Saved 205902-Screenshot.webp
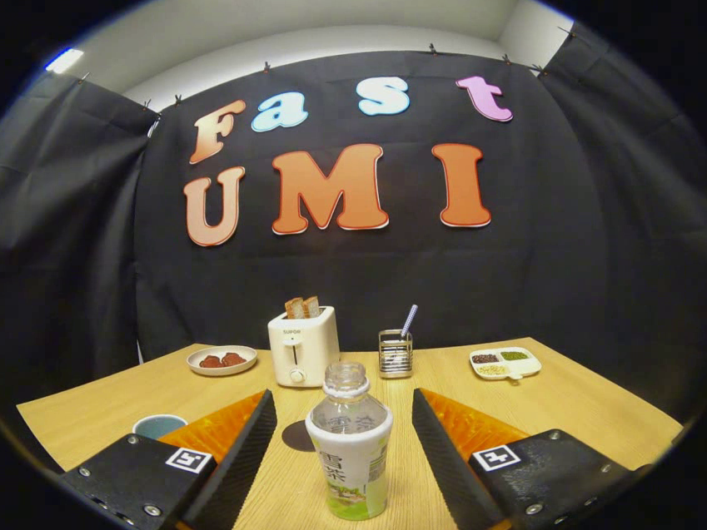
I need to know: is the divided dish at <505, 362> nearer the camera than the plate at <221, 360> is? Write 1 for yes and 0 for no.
1
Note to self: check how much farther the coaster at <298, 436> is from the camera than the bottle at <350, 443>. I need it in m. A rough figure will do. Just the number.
0.17
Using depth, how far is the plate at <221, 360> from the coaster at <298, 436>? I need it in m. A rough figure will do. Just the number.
0.38
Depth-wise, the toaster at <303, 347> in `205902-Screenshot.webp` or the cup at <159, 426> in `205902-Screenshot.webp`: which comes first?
cup
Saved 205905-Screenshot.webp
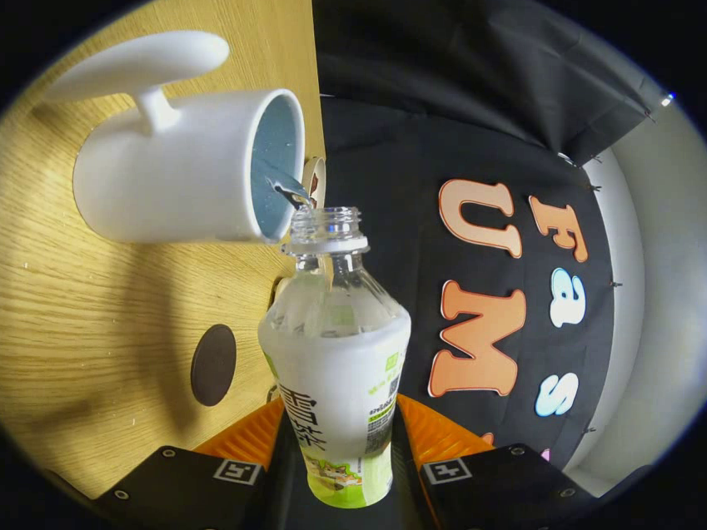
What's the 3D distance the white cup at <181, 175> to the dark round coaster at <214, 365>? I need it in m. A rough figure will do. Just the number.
0.24
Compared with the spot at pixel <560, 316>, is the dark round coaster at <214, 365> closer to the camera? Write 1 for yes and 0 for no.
1
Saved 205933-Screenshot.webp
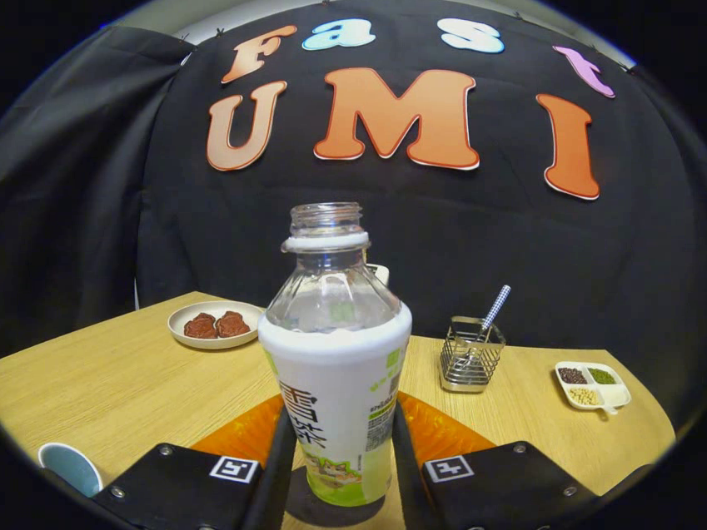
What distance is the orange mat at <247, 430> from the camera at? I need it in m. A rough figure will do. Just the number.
0.09
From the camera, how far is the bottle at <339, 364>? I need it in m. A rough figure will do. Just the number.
0.08
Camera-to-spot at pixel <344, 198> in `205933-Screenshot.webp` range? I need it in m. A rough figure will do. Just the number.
0.53
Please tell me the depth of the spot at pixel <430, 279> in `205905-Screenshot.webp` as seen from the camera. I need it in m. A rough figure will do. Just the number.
0.69
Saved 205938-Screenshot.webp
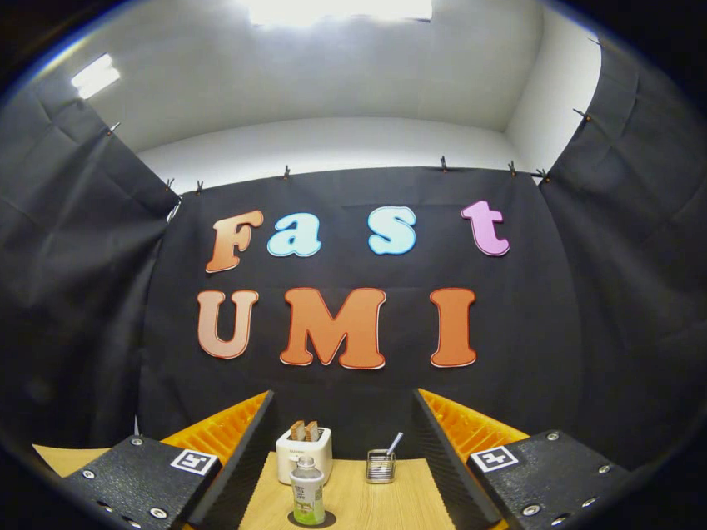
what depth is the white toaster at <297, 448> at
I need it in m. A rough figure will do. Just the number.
0.48
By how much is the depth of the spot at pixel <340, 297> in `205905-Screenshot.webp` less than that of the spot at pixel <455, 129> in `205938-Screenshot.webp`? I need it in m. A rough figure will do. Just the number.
2.07
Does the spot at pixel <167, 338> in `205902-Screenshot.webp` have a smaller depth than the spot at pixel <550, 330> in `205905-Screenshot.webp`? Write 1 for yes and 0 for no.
0
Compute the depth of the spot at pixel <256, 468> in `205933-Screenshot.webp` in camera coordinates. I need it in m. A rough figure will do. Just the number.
0.06
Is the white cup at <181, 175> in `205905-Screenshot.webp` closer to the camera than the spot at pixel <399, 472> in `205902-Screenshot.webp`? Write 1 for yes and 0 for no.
1
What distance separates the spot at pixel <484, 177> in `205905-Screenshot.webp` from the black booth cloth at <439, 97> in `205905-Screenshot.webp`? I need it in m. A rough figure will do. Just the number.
0.39
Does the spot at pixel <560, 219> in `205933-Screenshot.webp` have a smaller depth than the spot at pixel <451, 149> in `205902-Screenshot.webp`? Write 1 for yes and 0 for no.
1
